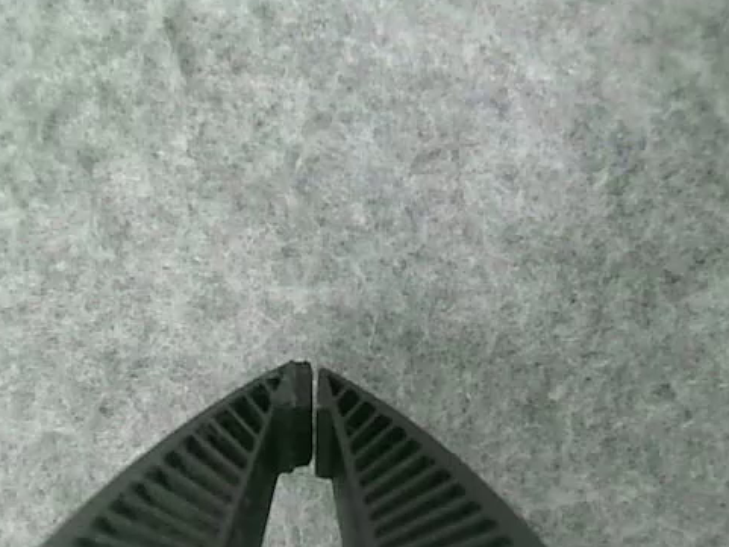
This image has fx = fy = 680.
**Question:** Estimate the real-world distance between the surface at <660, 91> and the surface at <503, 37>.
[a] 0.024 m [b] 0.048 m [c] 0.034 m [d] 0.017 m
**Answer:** c

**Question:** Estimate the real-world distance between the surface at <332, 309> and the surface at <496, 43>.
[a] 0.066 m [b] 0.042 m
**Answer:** a

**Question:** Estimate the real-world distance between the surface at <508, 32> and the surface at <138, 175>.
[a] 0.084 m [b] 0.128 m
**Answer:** a

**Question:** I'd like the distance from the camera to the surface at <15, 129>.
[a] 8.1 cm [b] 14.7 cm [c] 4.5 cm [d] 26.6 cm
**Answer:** b

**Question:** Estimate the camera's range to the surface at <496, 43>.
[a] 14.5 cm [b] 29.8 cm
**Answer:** a

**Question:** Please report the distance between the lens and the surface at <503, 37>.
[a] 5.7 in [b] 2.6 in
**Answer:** a

